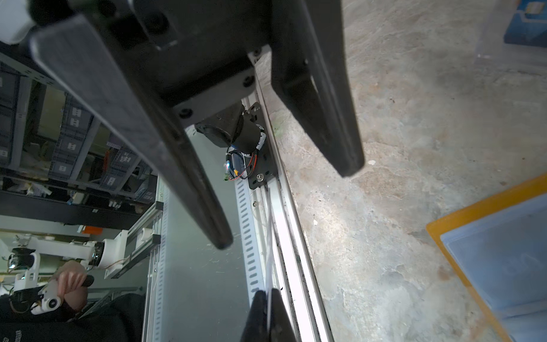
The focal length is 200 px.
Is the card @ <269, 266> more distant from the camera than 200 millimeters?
Yep.
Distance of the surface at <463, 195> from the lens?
212 millimeters.
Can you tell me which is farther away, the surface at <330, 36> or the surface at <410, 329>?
The surface at <410, 329>.
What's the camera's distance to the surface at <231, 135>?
365 millimeters.
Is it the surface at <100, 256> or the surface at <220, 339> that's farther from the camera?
The surface at <100, 256>.
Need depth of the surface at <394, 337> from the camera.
204 millimeters.
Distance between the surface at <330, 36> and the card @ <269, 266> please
305 millimeters.
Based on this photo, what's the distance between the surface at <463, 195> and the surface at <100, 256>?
1054 millimeters.
